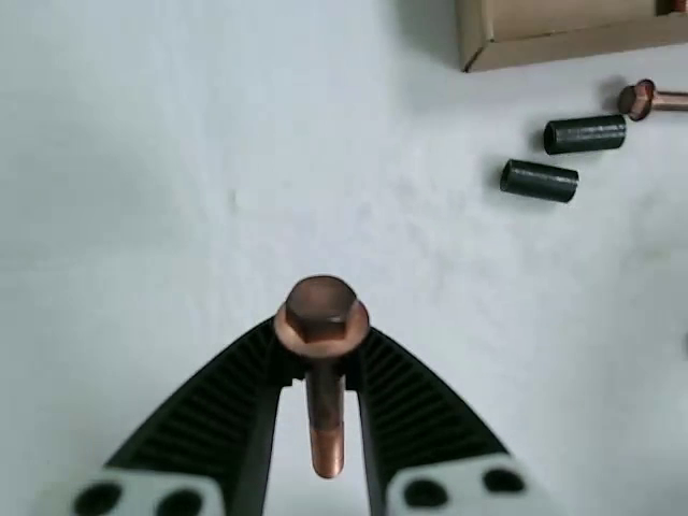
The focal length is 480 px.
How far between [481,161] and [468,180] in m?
0.012

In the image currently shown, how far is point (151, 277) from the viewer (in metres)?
0.279

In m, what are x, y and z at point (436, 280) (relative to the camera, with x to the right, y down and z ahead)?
(0.051, 0.013, 0.268)

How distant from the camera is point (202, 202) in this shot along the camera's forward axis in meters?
0.272

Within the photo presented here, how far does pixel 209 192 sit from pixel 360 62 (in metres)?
0.109

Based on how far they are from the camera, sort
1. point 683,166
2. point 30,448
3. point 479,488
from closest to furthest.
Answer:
point 479,488 < point 683,166 < point 30,448

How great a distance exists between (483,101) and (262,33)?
0.123m

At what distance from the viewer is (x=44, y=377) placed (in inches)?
11.35

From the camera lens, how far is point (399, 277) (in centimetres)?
27.0

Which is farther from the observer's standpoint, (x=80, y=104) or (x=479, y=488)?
(x=80, y=104)

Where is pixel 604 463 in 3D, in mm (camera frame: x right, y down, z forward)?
(145, 115, 271)

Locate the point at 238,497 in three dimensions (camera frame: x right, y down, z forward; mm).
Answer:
(-17, 38, 78)

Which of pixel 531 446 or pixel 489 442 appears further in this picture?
pixel 531 446

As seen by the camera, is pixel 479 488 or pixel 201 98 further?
pixel 201 98

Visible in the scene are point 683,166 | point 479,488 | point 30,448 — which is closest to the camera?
point 479,488

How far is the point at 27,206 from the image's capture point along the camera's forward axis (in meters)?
0.279

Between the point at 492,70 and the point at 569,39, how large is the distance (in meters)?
0.044

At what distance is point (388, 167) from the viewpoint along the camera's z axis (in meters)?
0.264

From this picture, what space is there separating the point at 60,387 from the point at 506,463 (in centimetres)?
28.8

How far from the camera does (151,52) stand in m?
0.265

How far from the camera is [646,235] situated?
0.851 feet

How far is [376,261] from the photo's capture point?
0.270 metres

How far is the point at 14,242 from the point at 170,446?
0.256m
